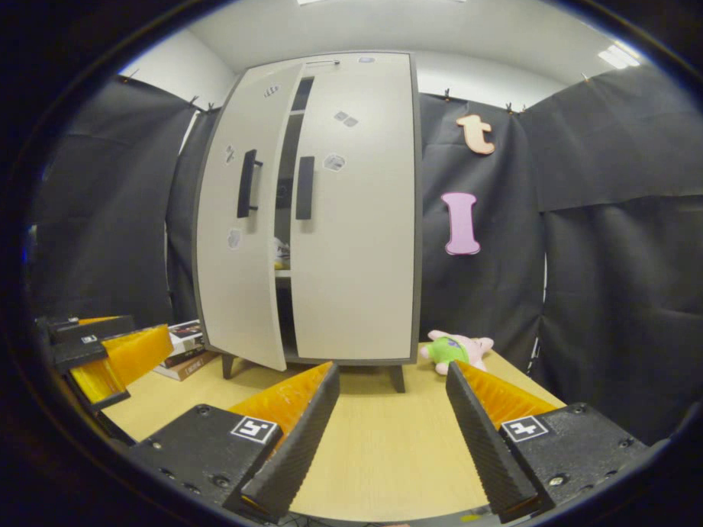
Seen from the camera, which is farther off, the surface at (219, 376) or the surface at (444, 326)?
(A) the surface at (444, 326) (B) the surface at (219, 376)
A
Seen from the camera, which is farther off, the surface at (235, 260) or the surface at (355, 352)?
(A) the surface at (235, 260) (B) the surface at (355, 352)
B
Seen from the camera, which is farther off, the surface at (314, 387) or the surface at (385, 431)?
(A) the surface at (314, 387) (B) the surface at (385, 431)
B
